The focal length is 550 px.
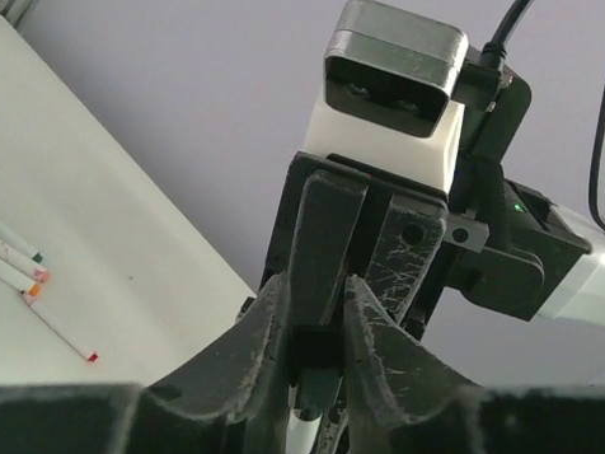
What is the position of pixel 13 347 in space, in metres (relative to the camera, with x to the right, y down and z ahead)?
(-0.228, 0.096, 0.439)

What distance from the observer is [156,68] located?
0.780m

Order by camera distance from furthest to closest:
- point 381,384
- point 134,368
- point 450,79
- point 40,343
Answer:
point 134,368 → point 40,343 → point 450,79 → point 381,384

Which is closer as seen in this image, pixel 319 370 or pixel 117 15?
pixel 319 370

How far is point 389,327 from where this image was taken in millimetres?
105

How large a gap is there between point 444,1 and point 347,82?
0.558 meters

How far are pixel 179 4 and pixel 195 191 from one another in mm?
258

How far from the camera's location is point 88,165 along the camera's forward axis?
2.217ft

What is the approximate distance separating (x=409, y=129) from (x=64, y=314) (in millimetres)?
409

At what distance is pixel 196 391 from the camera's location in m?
0.075

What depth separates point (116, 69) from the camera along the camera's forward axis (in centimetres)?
79.8

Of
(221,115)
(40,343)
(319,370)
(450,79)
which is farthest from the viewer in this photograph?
(221,115)

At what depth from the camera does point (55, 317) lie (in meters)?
0.483

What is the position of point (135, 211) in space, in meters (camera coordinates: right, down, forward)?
(-0.205, -0.019, 0.681)

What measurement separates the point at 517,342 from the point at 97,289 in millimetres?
535

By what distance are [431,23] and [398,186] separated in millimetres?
58

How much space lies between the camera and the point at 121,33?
2.569 ft

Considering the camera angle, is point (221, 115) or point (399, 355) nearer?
point (399, 355)

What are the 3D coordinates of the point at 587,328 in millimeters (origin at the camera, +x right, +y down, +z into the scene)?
(374, 133, 697)

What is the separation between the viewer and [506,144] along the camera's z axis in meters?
0.272

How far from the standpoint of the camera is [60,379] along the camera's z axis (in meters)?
0.449

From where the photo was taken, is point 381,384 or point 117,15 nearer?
point 381,384

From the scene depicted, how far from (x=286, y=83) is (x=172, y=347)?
377mm
